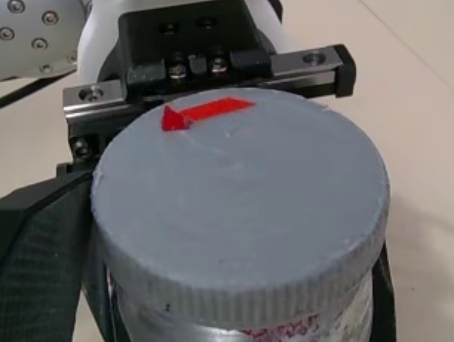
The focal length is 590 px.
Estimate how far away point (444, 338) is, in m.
0.291
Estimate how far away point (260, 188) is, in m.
0.096
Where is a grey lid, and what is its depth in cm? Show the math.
Pixel: (244, 219)
Endpoints: (92, 208), (387, 208)
Apparent size = 387 - 92 = 295 px
Physical size ≈ 4.7 cm
Depth = focal length * physical size / apparent size = 590 * 4.7 / 295 = 9.4 cm
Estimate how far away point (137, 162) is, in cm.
10.2
